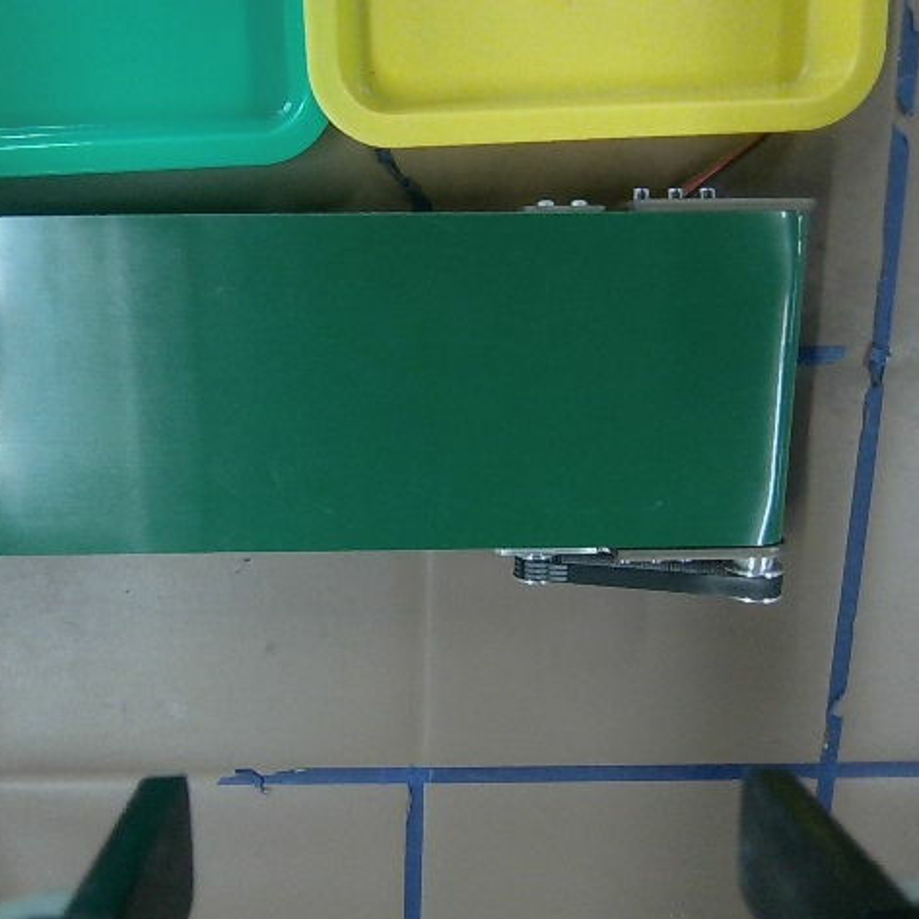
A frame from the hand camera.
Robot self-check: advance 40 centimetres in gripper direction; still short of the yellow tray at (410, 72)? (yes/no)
No
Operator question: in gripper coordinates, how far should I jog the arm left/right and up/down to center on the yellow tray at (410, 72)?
Left: 0.5 centimetres / up: 22.0 centimetres
